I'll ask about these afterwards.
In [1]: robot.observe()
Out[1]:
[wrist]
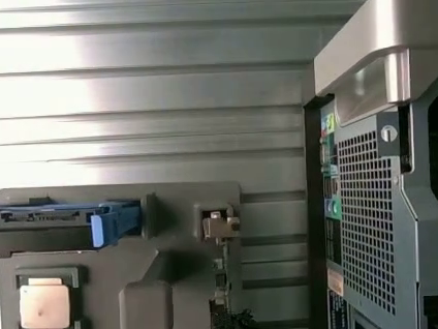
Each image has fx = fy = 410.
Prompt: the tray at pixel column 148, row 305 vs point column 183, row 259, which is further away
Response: point column 183, row 259

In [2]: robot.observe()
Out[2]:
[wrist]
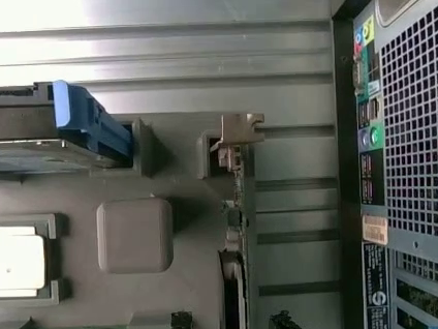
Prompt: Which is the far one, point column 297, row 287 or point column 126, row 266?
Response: point column 297, row 287

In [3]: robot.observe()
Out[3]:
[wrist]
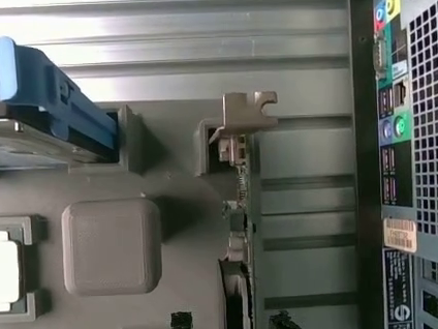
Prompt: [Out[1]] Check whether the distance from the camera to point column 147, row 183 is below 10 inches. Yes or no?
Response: no

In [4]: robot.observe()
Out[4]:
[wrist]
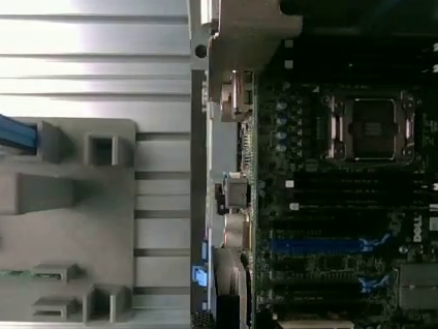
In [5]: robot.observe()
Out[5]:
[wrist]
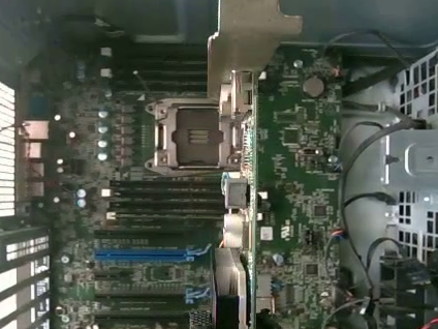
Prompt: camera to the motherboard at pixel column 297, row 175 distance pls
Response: ~16.0 inches

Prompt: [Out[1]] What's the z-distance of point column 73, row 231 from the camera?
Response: ~8.3 inches

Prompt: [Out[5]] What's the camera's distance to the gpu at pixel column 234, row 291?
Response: ~5.2 inches

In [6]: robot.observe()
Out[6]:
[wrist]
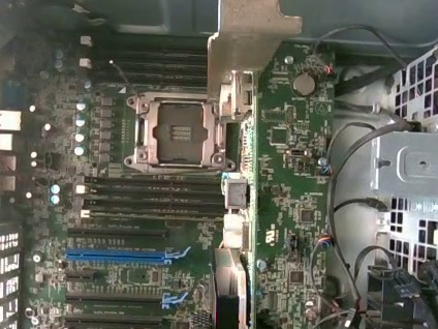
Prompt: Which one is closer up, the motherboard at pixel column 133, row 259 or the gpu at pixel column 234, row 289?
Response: the gpu

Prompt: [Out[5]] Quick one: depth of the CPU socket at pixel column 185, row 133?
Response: ~15.9 inches

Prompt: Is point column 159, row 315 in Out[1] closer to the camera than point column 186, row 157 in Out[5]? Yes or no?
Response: yes

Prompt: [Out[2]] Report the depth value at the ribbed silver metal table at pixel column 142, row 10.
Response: ~12.3 inches

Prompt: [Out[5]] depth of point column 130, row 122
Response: ~15.8 inches

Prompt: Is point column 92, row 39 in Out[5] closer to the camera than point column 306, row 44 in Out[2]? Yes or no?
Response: no

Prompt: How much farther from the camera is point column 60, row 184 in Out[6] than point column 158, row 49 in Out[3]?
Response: 4.0 inches

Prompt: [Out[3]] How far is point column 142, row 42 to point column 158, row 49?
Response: ~0.5 inches

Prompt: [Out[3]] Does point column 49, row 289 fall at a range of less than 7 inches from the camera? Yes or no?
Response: no

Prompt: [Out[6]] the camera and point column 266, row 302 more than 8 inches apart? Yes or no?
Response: yes

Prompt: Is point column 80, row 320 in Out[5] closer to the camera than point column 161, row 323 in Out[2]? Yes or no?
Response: no

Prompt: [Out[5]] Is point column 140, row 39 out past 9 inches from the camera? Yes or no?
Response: yes

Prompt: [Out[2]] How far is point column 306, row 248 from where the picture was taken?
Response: ~12.1 inches

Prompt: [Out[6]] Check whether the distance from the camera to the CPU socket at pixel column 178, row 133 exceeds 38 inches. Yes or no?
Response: no

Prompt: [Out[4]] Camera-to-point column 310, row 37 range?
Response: ~16.3 inches

